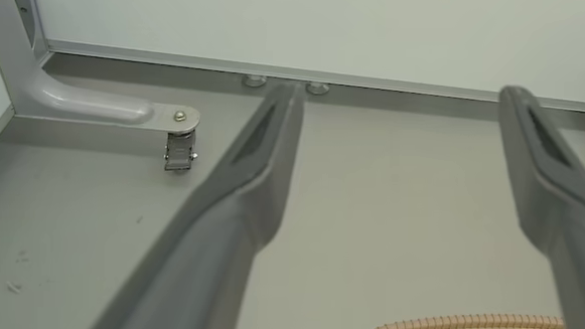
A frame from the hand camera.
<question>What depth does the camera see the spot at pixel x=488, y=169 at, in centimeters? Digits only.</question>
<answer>78.6</answer>
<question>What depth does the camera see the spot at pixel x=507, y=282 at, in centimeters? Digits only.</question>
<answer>64.2</answer>
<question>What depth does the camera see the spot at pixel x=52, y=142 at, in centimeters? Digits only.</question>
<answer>77.5</answer>
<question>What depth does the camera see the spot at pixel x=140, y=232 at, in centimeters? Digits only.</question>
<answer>67.7</answer>
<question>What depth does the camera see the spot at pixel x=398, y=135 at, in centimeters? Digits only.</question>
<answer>83.1</answer>
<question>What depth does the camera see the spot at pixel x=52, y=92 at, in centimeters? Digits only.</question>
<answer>67.9</answer>
